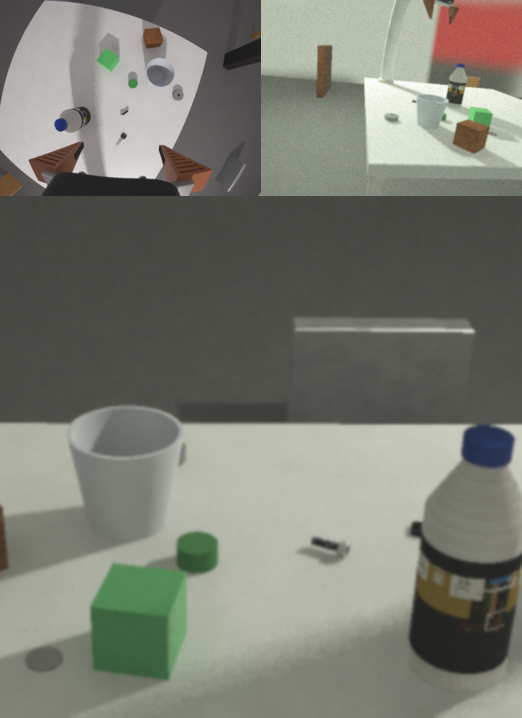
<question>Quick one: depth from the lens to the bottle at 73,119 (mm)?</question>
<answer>It's roughly 283 millimeters from the lens.</answer>
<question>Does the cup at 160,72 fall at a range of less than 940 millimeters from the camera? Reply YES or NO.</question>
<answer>YES</answer>
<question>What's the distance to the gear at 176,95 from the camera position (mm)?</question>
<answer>The depth is 406 millimeters.</answer>
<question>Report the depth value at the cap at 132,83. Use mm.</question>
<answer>397 millimeters from the camera.</answer>
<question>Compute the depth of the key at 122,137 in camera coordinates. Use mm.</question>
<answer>412 millimeters or so.</answer>
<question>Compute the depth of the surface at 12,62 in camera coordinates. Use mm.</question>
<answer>Roughly 402 millimeters from the viewpoint.</answer>
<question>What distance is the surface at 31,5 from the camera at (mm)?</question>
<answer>The camera is 1167 millimeters from the surface at 31,5.</answer>
